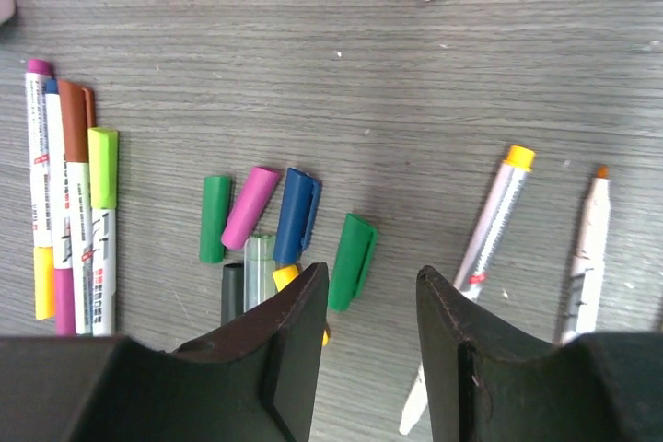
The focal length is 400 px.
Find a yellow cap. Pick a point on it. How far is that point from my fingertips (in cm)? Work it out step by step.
Where the fingertips would meet: pixel (369, 274), depth: about 14.9 cm
Yellow cap: pixel (41, 252), depth: about 21.6 cm
Ahead = object depth - fingertip depth = 21.6 - 14.9 = 6.7 cm
Right of the fingertips: about -18.1 cm
Down from the fingertips: about -0.3 cm
Straight-line distance = sqrt(ahead^2 + right^2 + down^2) = sqrt(6.7^2 + (-18.1)^2 + (-0.3)^2) = 19.3 cm
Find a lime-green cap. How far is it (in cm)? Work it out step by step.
Position in the image: (101, 137)
Edge pixels: (102, 128), (102, 208)
Size in pixels = 208 - 128 = 80 px
Real size: about 4.0 cm
Distance from the camera = focal length * real size / size in pixels = 400 * 4.0 / 80 = 20.0 cm
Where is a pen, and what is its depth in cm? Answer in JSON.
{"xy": [516, 166], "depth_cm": 14.5}
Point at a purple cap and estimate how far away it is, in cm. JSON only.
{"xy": [263, 179], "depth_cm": 17.3}
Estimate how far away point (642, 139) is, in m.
0.141
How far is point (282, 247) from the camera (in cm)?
17.5
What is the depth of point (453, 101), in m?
0.158
